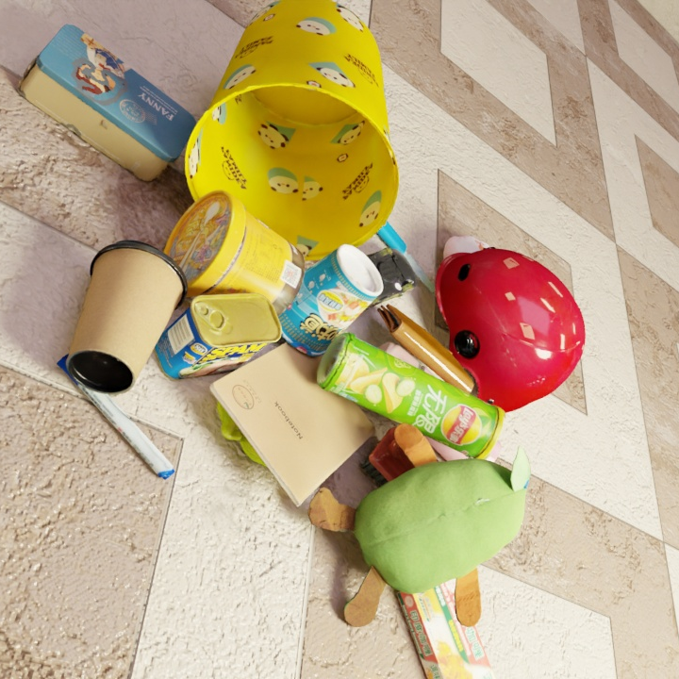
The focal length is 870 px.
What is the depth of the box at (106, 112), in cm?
94.6
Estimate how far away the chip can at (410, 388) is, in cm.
99.8
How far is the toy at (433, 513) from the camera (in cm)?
92.5
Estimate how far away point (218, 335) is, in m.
0.854
